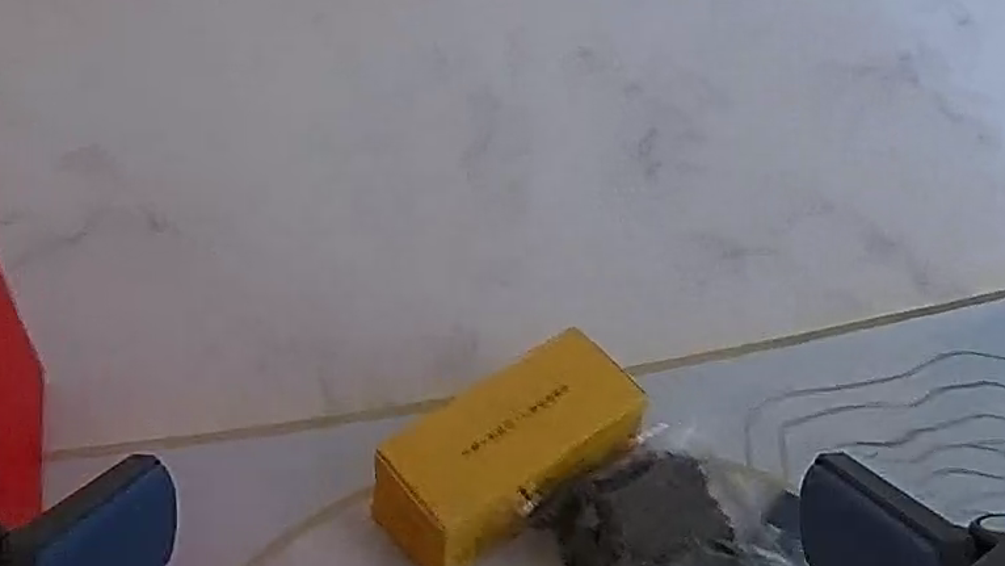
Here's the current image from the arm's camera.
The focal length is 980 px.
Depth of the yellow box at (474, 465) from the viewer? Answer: around 24.6 cm
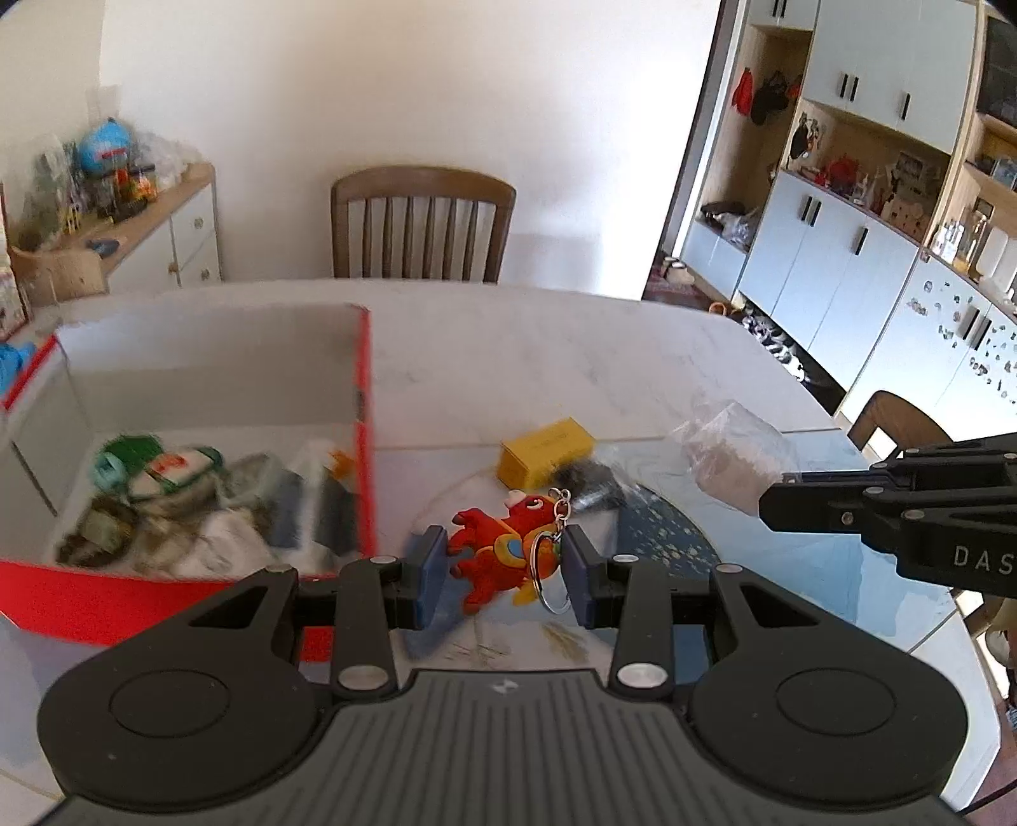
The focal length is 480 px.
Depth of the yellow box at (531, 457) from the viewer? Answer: around 35.1 cm
